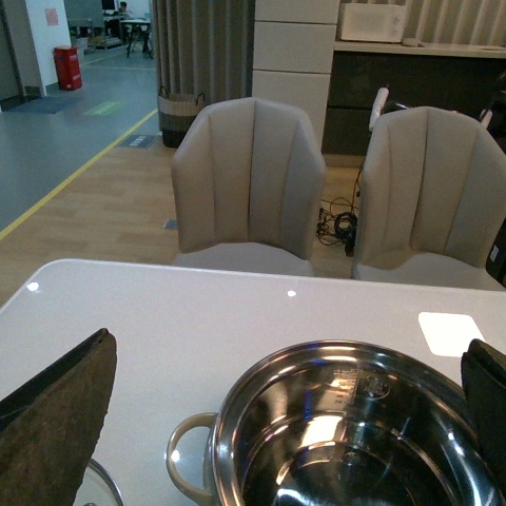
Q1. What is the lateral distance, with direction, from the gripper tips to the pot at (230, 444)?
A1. 0.023 meters to the left

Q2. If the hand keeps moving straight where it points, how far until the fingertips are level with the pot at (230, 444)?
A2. 0.137 meters

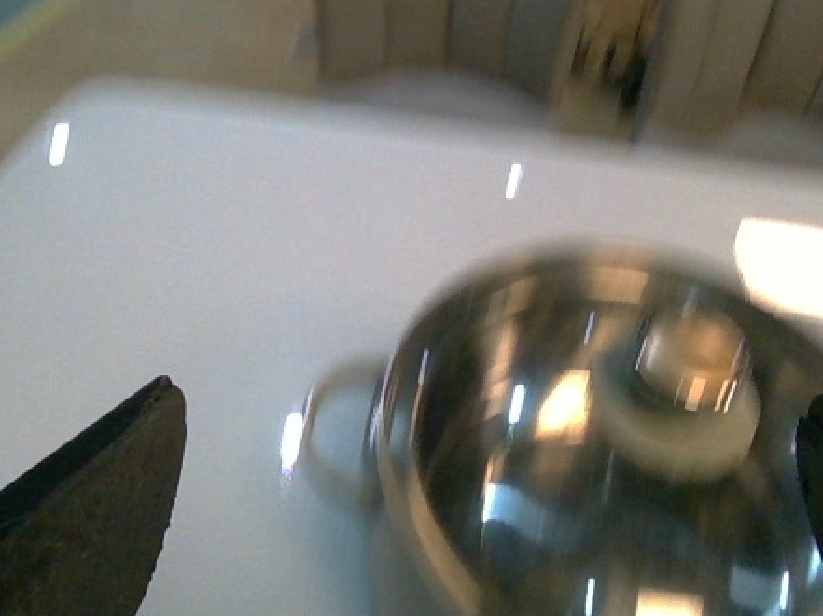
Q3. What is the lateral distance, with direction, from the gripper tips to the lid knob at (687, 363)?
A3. 0.096 meters to the right

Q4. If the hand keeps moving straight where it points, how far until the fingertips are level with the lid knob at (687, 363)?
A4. 0.153 meters

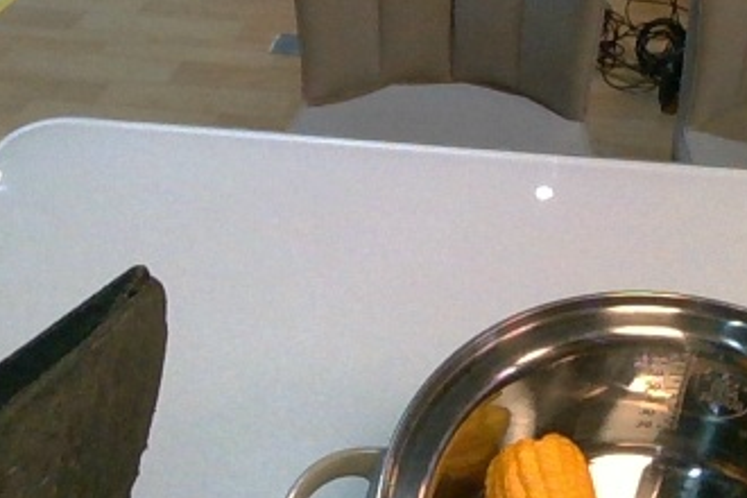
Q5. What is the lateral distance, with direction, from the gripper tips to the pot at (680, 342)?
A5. 0.095 meters to the right

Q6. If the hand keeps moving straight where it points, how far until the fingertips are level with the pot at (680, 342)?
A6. 0.224 meters

